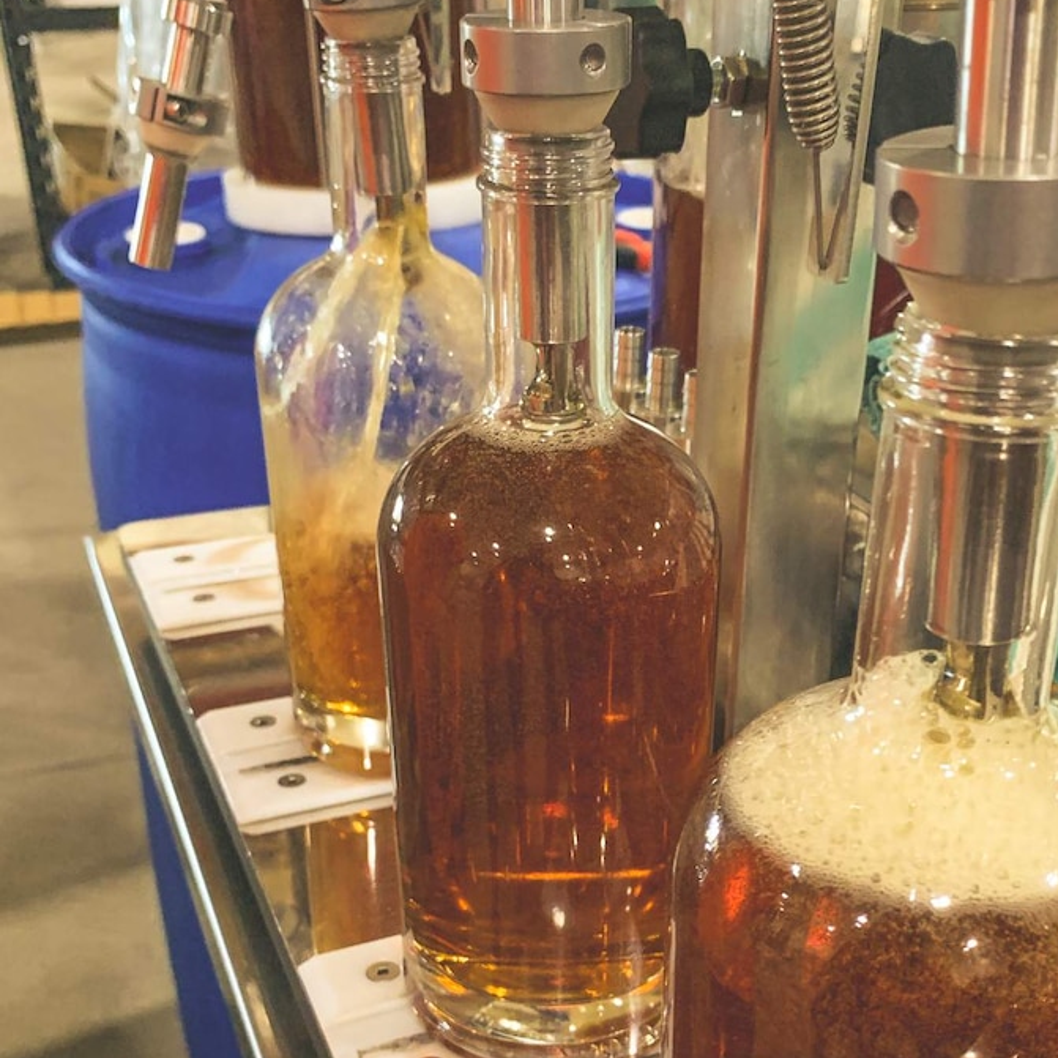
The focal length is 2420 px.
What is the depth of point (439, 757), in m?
1.287
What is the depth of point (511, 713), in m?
1.260
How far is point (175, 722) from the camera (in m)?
1.743
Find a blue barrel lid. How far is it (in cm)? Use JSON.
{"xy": [238, 259], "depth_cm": 242.8}
